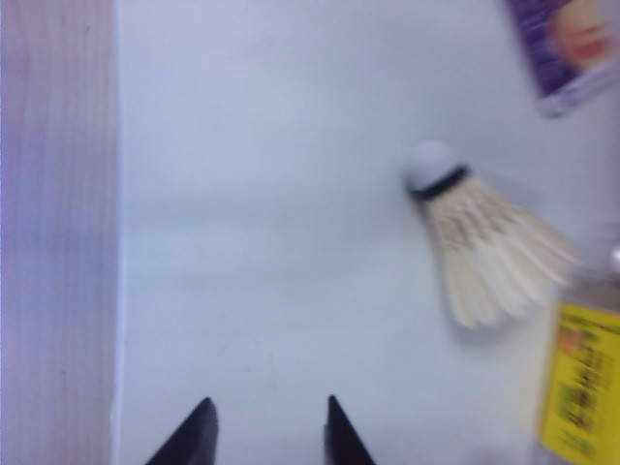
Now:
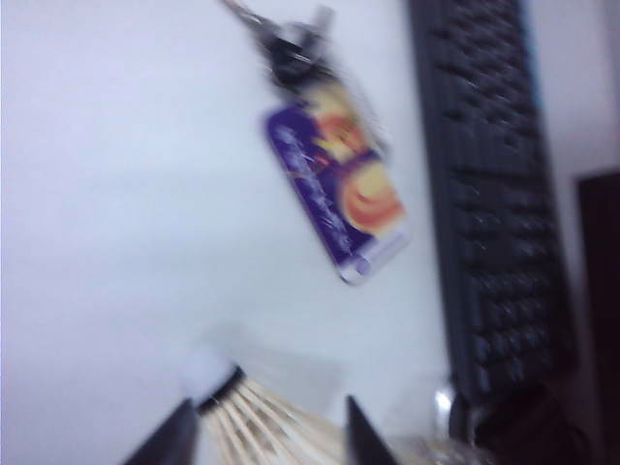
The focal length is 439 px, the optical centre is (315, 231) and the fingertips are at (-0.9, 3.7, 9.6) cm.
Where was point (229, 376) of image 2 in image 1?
[455, 170]
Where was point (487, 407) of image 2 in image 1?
out of view
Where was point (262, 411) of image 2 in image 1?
[483, 207]
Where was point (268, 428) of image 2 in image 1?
[489, 223]
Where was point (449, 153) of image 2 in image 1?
out of view
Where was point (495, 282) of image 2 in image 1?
out of view
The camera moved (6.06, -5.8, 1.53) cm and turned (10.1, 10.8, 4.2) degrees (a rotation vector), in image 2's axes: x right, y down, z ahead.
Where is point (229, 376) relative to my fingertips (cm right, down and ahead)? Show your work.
In image 1: (455, 170)
Lens distortion: small
Corrected for the turn = (455, 170) rotated by (-10.1, -10.8, -4.2) degrees = (365, 242)
Parallax in x = 365 − 229 = 136 px
Pixels from centre = 365 − 315 = 50 px
Depth = (focal length × move right − pixels from centre × move ahead) / parallax = (439 × 6.06 − 50 × 1.53) / 136 = (2660.34 − 76.5) / 136 = 2583.84 / 136 = 19.0 cm
Right of the camera = (x − centre x) × depth / focal length = (229 − 315) × 19.0 / 439 = -3.7 cm
Down from the camera = (y − centre y) × depth / focal length = (376 − 231) × 19.0 / 439 = 6.3 cm
From the fingertips = (right, down, depth) − fingertips = (-3.7, 6.3, 19.0) − (-0.9, 3.7, 9.6) = (-2.8, 2.6, 9.4) cm
Would closing now pinch that exact spot? no
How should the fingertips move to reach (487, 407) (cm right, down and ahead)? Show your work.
In image 1: out of view, so can't triangulate
Depth ≈ 29.6 cm
Right of the camera = (x − centre x) × depth / focal length = (487 − 315) × 29.6 / 439 = 11.6 cm
Down from the camera = (y − centre y) × depth / focal length = (407 − 231) × 29.6 / 439 = 11.9 cm
From the fingertips = (right, down, depth) − fingertips = (11.6, 11.9, 29.6) − (-0.9, 3.7, 9.6) = (12.5, 8.2, 20.0) cm
Would closing now pinch that exact spot? no
